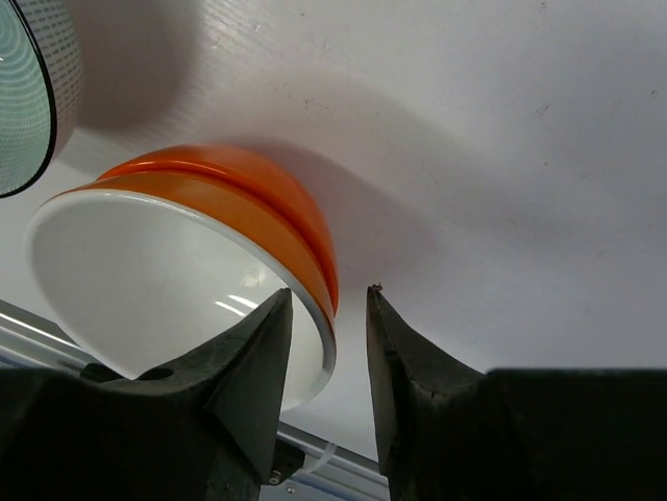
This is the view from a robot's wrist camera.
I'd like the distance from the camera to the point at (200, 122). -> About 191 mm.
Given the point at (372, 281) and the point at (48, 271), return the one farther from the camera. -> The point at (372, 281).
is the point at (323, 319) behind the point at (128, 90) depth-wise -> No.
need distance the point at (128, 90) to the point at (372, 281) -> About 154 mm.
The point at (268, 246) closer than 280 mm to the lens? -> Yes.
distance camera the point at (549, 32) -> About 150 mm.
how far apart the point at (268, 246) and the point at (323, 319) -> About 31 mm.
